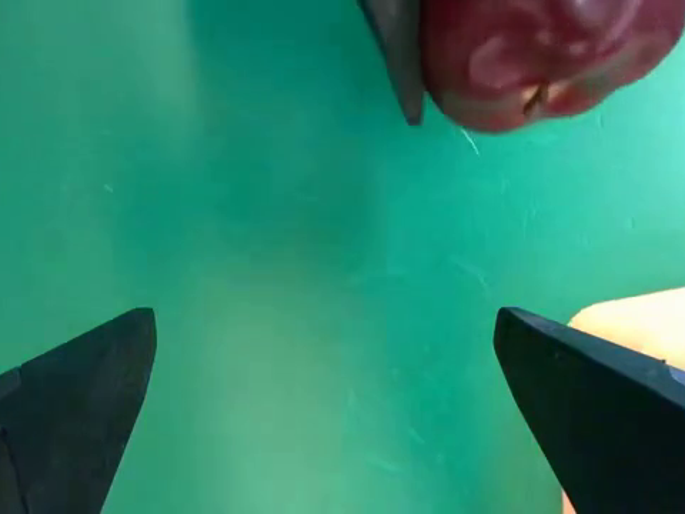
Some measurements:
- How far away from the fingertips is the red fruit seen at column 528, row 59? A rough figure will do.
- About 3in.
